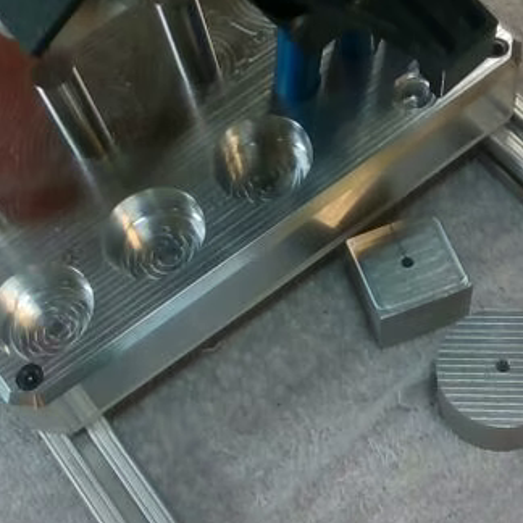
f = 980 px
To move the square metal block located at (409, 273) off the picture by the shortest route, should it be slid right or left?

right

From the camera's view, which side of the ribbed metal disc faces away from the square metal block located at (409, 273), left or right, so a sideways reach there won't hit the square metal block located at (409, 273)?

right

